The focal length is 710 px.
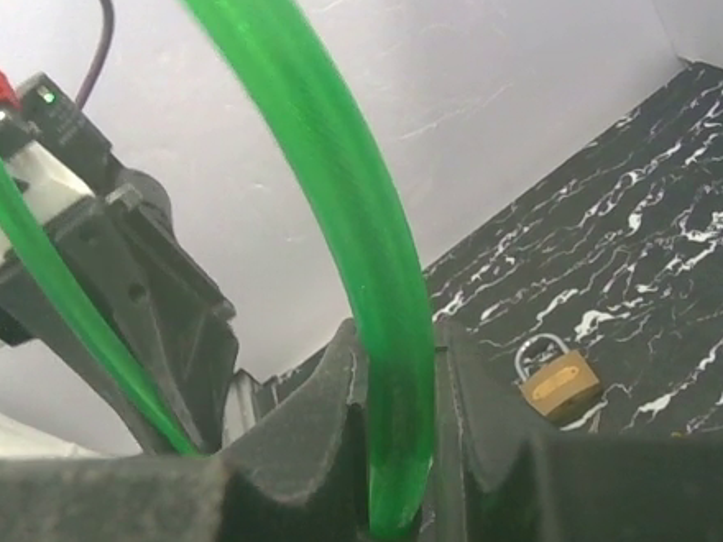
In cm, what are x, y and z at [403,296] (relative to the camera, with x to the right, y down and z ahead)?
(0.7, 0.4, 11.5)

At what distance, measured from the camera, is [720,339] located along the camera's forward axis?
595mm

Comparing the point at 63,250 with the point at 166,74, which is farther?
the point at 166,74

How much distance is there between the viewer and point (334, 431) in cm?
8.7

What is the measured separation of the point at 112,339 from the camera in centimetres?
31.1

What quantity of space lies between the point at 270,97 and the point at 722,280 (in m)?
0.64

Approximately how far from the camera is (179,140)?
0.84 metres

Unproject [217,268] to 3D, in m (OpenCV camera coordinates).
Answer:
(-0.181, -0.004, 0.925)

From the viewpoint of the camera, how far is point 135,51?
30.79 inches

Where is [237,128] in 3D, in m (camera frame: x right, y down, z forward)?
(-0.144, -0.168, 0.846)

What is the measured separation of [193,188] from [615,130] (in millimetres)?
532

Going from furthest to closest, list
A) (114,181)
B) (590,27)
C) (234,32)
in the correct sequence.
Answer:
(590,27) > (114,181) > (234,32)

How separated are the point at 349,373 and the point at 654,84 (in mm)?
922

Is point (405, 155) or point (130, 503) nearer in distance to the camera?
point (130, 503)

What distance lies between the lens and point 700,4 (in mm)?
803

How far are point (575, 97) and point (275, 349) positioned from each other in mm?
535

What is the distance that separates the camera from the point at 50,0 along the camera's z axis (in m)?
0.74

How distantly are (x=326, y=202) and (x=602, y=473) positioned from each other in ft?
0.26

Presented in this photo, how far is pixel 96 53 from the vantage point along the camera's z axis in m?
0.76

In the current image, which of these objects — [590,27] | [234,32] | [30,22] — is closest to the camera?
[234,32]

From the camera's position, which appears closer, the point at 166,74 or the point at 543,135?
the point at 166,74

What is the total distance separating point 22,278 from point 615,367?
50.7 centimetres

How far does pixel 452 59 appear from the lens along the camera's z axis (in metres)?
0.87
